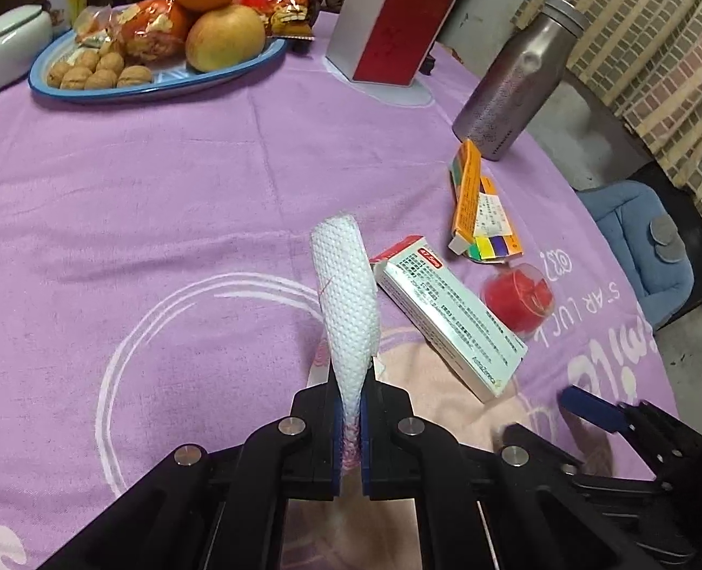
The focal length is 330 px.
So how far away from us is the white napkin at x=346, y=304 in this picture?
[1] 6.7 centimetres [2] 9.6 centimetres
[2] 9.6 centimetres
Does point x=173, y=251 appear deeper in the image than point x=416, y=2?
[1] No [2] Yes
[1] No
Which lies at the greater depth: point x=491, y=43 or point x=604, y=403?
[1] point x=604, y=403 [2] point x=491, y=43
[2] point x=491, y=43
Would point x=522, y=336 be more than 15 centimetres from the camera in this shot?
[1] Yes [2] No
[1] Yes
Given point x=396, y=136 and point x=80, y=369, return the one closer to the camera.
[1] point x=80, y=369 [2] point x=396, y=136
[1] point x=80, y=369
